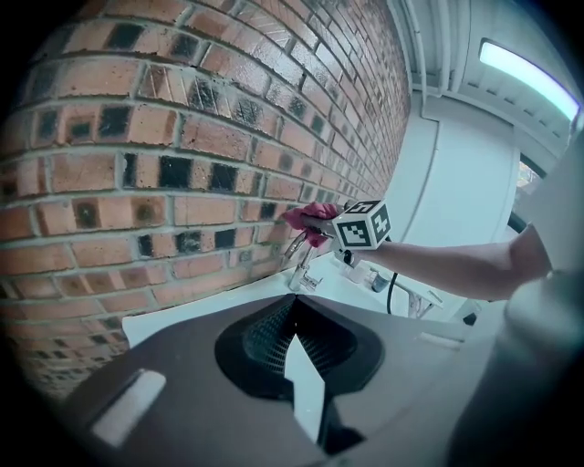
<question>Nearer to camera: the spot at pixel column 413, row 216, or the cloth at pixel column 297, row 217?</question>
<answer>the cloth at pixel column 297, row 217</answer>
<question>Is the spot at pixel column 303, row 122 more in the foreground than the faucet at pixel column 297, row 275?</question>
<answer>yes</answer>
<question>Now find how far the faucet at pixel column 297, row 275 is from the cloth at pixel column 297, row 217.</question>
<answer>21.8 centimetres</answer>
